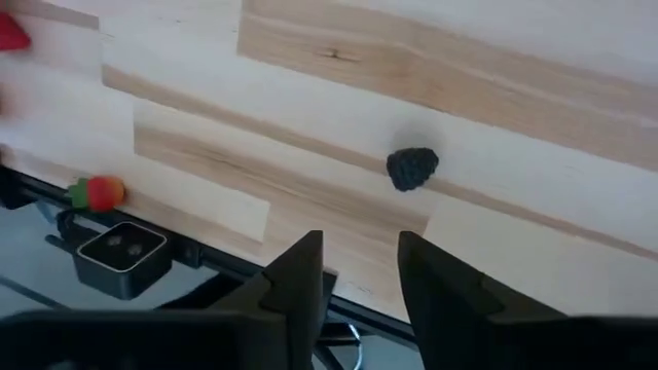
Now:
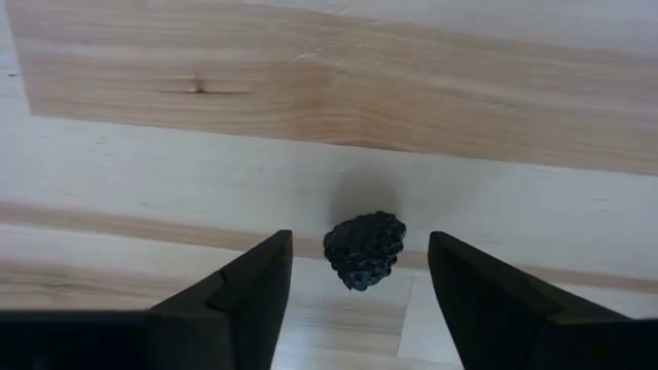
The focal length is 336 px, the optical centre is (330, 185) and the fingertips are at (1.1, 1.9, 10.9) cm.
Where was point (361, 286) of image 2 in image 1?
[403, 188]
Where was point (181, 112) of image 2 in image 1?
[320, 67]
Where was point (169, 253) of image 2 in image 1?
[290, 153]
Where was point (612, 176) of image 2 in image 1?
[581, 153]
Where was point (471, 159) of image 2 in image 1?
[487, 125]
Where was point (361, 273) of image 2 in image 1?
[406, 180]
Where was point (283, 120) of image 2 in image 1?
[378, 81]
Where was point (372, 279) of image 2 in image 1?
[412, 185]
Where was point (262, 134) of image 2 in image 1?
[364, 87]
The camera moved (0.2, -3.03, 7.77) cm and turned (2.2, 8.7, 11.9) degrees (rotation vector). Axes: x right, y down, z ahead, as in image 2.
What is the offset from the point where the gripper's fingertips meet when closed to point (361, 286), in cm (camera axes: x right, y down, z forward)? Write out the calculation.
Match in image 1: (403, 188)
Lens distortion: small
Without the rotation = (403, 188) rotated by (-2.2, -8.7, -11.9) degrees = (352, 191)
Shift in y = 191 - 286 = -95 px
Pixels from centre = 191 - 185 = 6 px
Depth = (focal length * move down - pixels from centre * move ahead) / shift = (336 * (-3.03) - 6 * 7.77) / (-95) = (-1018.08 - 46.62) / (-95) = -1064.7 / (-95) = 11.2 cm
Right of the camera = (x - centre x) * depth / focal length = (361 - 330) * 11.2 / 336 = 1.0 cm
Down from the camera = (y - centre y) * depth / focal length = (286 - 185) * 11.2 / 336 = 3.4 cm
From the fingertips = (right, down, depth) - fingertips = (1.0, 3.4, 11.2) - (1.1, 1.9, 10.9) = (-0.1, 1.5, 0.3) cm
Would the fingertips close on that exact spot? maybe
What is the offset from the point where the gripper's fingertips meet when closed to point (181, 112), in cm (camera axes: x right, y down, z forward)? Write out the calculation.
Match in image 1: (320, 67)
Lens distortion: small
Without the rotation = (320, 67) rotated by (-2.2, -8.7, -11.9) degrees = (246, 89)
Shift in x = 246 - 181 = 65 px
Pixels from centre = 246 - 330 = -84 px
Depth = (focal length * move right - pixels from centre * move ahead) / shift = (336 * 0.2 - (-84) * 7.77) / 65 = (67.2 - (-652.68)) / 65 = 719.88 / 65 = 11.1 cm
Right of the camera = (x - centre x) * depth / focal length = (181 - 330) * 11.1 / 336 = -4.9 cm
Down from the camera = (y - centre y) * depth / focal length = (112 - 185) * 11.1 / 336 = -2.4 cm
From the fingertips = (right, down, depth) - fingertips = (-4.9, -2.4, 11.1) - (1.1, 1.9, 10.9) = (-6.0, -4.3, 0.2) cm
Would the fingertips close on that exact spot? no
